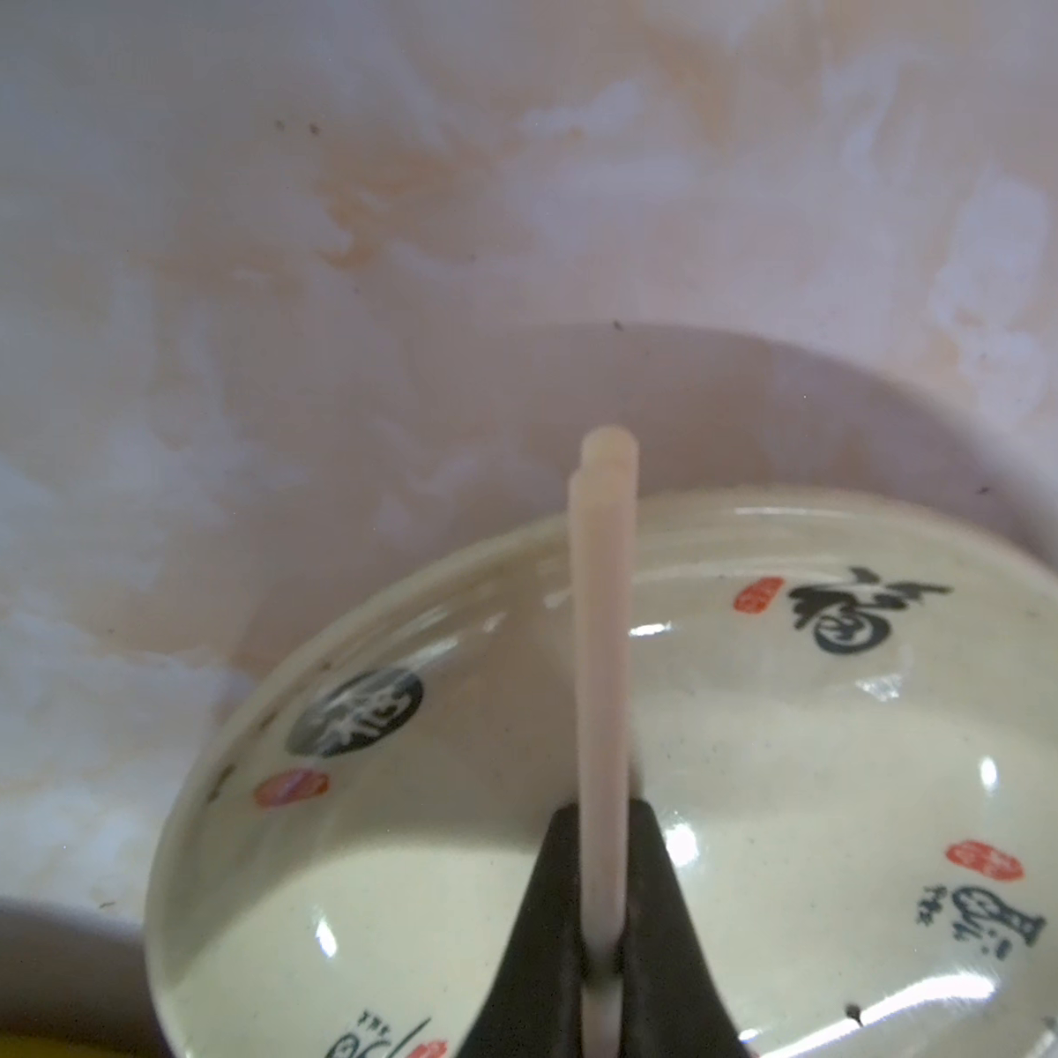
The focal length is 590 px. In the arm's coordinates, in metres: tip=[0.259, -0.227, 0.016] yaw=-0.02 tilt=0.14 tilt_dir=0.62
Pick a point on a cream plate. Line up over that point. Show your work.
Cream plate: pixel (902, 736)
Going straight down, the gripper lands at: (594, 842)
Offset right in the picture ≈ 0.049 m
Offset up in the picture ≈ 0.015 m
Picture right, in the arm's axes = (cos(yaw), sin(yaw)) = (cos(-0.02), sin(-0.02)) = (1.000, -0.020)
Picture up, in the arm's axes = (-sin(yaw), cos(yaw)) = (0.020, 1.000)
Move = offset right · picture right + offset up · picture up = 0.049 · (1.000, -0.020) + 0.015 · (0.020, 1.000) = (0.049, 0.014) m
Target = tip + move = (0.259, -0.227) + (0.049, 0.014) = (0.308, -0.213) m
Distance to move = √(0.049² + 0.014²) = 0.051 m
Lined up already (within 0.02 m)? 0.051 ≥ 0.02, so no
